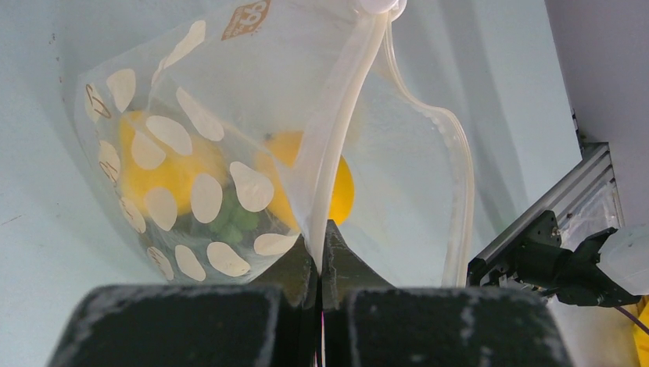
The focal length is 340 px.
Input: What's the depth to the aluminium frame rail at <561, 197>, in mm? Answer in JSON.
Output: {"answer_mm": 561}
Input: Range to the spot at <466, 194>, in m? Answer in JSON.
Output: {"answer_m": 0.453}
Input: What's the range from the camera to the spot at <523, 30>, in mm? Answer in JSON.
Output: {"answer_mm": 501}
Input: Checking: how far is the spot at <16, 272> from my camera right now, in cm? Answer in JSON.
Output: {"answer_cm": 24.8}
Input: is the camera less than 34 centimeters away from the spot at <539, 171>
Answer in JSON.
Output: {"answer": false}
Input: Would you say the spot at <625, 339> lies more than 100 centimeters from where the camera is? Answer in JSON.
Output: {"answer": false}
